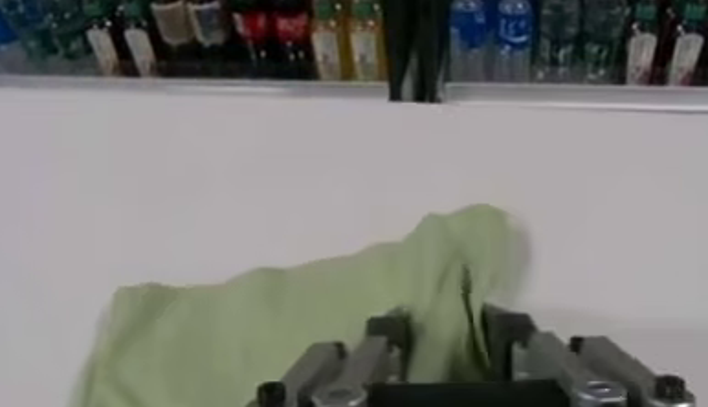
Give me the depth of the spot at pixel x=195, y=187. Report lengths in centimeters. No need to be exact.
31
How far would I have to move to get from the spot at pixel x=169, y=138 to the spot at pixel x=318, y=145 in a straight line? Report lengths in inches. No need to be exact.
3
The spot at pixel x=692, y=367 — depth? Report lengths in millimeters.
204
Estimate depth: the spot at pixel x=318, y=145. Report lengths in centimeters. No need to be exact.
33
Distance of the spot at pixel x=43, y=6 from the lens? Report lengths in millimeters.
1196
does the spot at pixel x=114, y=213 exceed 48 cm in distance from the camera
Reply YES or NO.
NO
